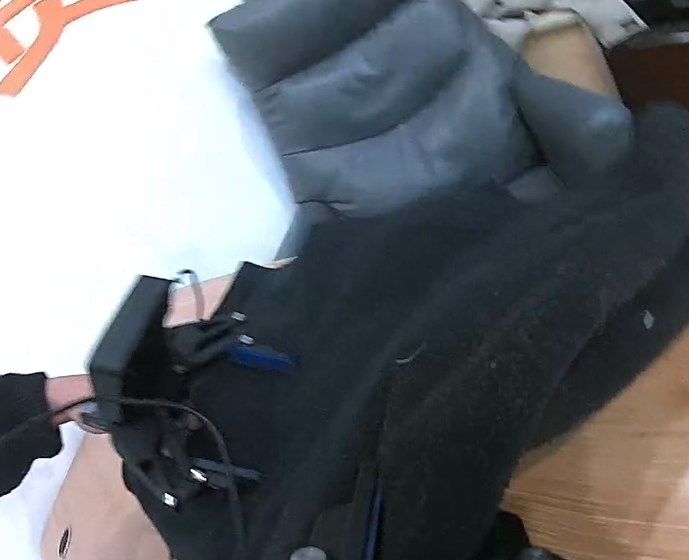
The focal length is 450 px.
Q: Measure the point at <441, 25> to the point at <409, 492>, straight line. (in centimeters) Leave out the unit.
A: 104.6
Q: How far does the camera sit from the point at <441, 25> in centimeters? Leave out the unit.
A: 89.2
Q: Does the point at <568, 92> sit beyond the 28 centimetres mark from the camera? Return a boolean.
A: true
